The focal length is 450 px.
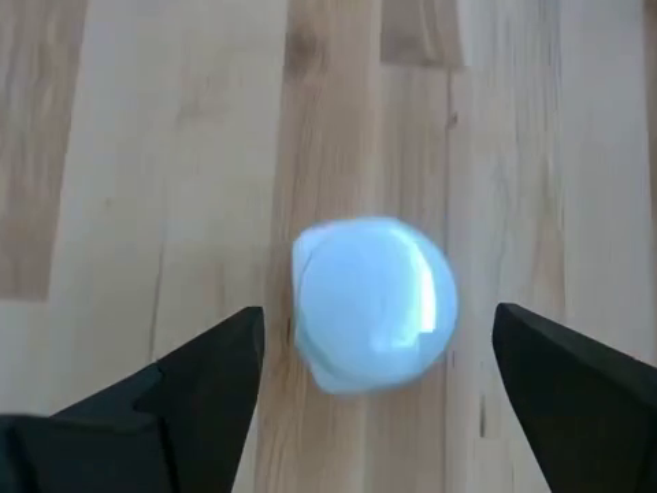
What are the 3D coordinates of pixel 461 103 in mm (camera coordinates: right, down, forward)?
(63, -68, 209)

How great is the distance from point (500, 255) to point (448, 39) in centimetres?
10.8

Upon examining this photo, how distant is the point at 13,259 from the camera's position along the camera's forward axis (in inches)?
7.21

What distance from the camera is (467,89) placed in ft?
0.691

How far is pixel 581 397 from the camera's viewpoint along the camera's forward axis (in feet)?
0.235

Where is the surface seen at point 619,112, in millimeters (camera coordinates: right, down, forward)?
(143, -66, 214)

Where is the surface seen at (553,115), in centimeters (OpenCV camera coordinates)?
(10.9, -6.3, 21.2)

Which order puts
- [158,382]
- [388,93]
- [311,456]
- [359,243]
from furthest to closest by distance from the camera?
[388,93]
[311,456]
[359,243]
[158,382]

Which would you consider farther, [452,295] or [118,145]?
[118,145]

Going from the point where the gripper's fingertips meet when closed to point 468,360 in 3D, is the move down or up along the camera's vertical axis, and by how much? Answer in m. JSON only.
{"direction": "down", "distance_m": 0.030}

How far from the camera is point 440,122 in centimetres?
20.7

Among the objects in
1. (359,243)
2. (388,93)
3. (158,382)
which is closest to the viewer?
(158,382)

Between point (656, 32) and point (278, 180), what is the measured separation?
0.209 metres

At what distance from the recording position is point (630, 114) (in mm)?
215

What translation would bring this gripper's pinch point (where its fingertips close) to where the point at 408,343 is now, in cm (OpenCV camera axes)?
(0.7, 0.4, -0.1)

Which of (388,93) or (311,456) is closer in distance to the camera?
(311,456)

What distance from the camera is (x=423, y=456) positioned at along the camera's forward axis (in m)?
0.183

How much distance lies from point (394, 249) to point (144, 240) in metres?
0.122

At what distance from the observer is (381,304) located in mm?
109

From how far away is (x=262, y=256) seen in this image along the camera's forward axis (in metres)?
0.191

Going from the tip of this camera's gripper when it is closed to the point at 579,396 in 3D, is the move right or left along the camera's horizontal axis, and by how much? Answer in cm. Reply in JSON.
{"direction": "right", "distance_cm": 2.9}

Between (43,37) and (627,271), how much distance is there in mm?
286

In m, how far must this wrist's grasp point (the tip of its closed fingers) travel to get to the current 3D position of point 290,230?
0.094

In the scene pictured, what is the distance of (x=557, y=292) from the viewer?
0.198 metres

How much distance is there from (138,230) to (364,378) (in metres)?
0.124

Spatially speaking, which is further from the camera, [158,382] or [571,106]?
[571,106]

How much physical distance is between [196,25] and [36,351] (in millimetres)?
157
